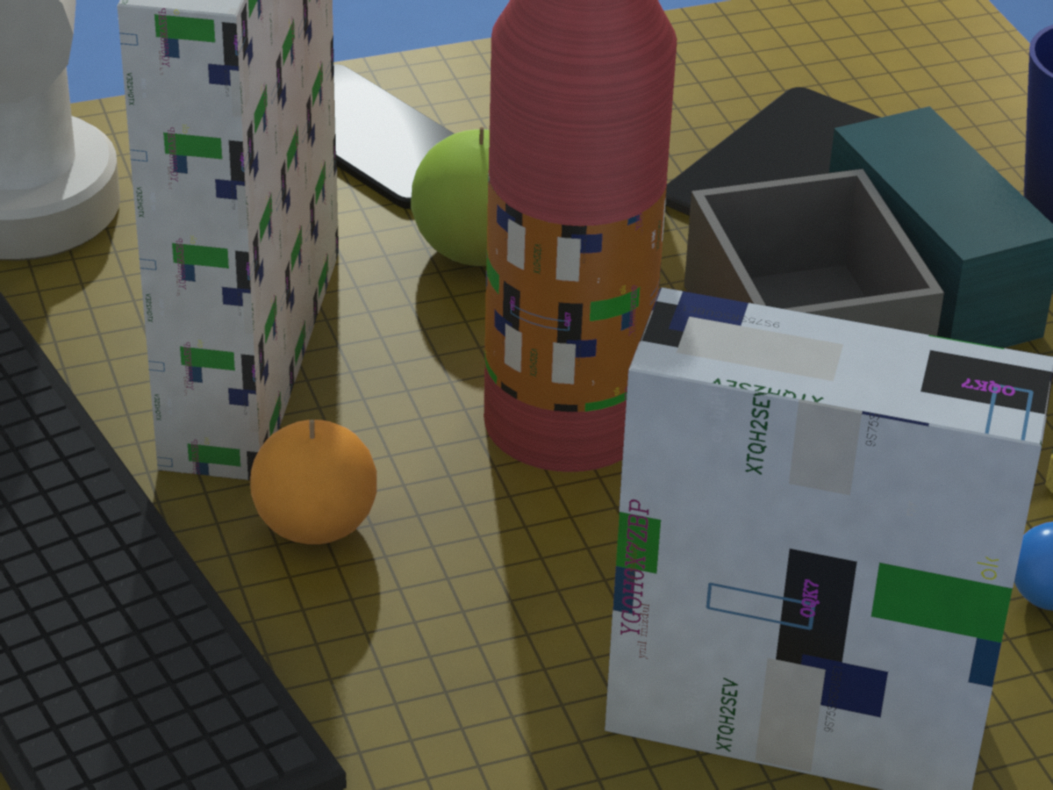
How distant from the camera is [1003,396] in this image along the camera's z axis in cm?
100.8

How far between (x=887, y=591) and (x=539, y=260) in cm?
26.2

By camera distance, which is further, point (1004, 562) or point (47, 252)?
point (47, 252)

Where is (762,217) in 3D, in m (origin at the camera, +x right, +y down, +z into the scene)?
(0.132, -0.100, 1.398)

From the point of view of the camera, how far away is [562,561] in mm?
1238

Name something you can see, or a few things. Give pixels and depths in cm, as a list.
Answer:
- block [958,224]: 135.3 cm

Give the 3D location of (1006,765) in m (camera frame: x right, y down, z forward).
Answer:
(0.219, 0.169, 1.139)

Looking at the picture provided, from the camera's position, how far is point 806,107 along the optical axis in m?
1.557

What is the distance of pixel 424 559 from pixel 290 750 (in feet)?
0.513

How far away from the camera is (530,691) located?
116.8 cm

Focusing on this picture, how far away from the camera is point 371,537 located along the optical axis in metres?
1.248

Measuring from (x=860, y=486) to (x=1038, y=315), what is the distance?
39.5cm

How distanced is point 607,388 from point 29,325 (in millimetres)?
337

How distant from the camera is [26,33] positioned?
4.393ft

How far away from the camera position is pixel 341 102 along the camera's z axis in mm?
1547

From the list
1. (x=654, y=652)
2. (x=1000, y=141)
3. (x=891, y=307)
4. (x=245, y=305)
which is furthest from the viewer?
(x=1000, y=141)

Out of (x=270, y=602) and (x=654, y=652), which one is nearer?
(x=654, y=652)

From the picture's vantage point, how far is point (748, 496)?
104.0 centimetres
